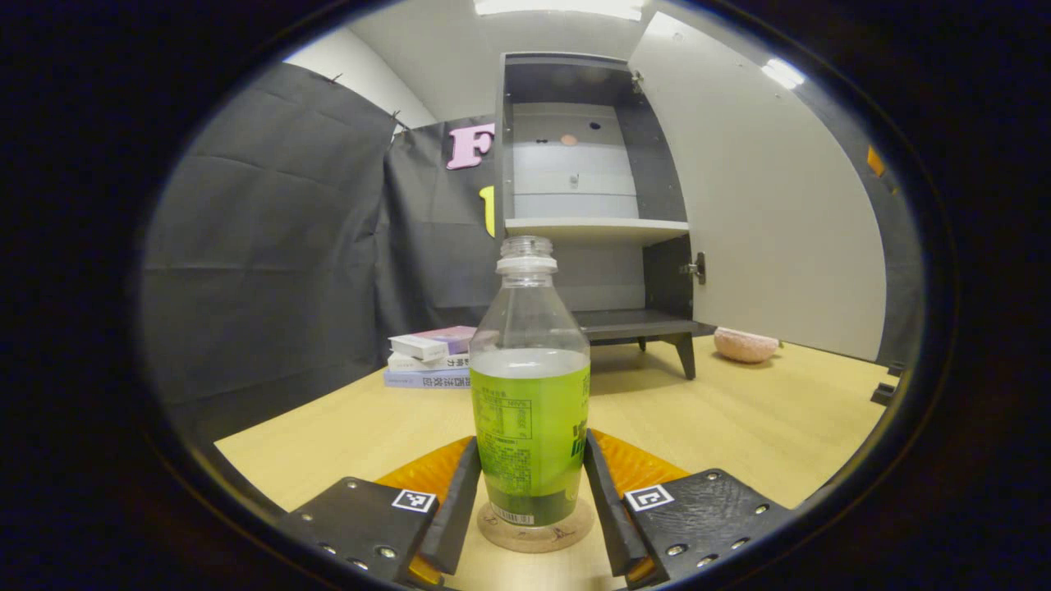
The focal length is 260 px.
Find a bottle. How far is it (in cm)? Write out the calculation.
Position in the image: (530, 350)
Endpoints: (470, 381), (589, 381)
Size in the image = 589 - 470 = 119 px
True size ≈ 5.2 cm
Depth = focal length * true size / size in the image = 260 * 5.2 / 119 = 11.4 cm
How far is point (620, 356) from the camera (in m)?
0.651
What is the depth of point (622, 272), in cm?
68.5
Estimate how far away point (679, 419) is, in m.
0.306
